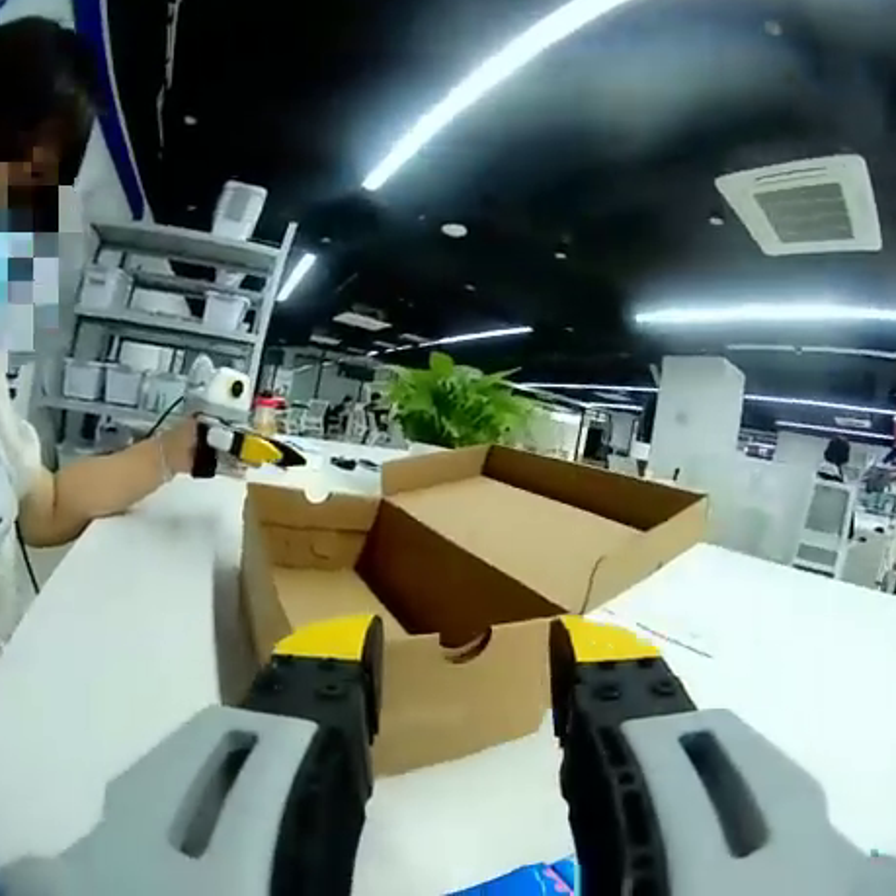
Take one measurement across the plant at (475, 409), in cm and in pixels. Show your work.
Physical size ≈ 32.3 cm
Endpoints: (389, 386), (525, 423)
Apparent size = √((525 - 389)² + (423 - 386)²) = 141 px
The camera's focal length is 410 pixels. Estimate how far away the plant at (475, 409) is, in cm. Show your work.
Distance = focal length · physical size / apparent size = 410 · 32.3 / 141 = 93.9 cm
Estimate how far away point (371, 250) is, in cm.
403.2
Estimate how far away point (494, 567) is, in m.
0.27
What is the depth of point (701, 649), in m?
0.33
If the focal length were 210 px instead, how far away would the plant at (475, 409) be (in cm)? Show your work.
Distance = focal length · physical size / apparent size = 210 · 32.3 / 141 = 48.1 cm
